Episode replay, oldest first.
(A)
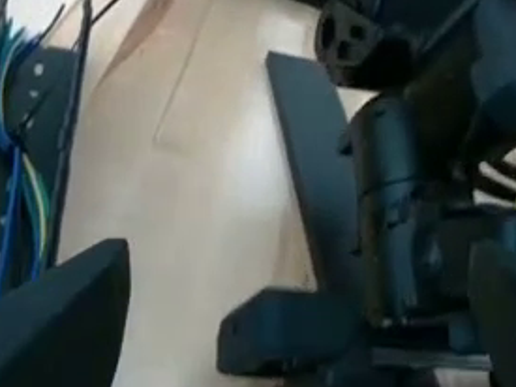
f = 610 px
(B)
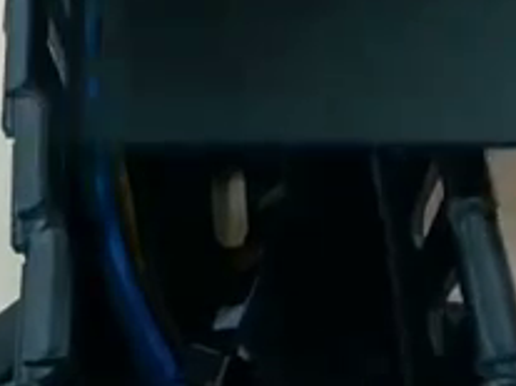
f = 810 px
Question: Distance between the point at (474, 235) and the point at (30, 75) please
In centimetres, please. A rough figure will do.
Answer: Roughly 5cm in a straight line.

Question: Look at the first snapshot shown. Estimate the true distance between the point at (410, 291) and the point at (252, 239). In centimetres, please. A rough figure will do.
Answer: Best guess: 12cm.

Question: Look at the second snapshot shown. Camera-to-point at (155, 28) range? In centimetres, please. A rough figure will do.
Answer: Somewhere near 9cm.

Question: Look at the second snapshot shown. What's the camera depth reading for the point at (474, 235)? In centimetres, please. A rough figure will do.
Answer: It's 8cm away.

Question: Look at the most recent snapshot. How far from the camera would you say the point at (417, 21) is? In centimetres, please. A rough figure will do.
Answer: Its depth is about 9cm.

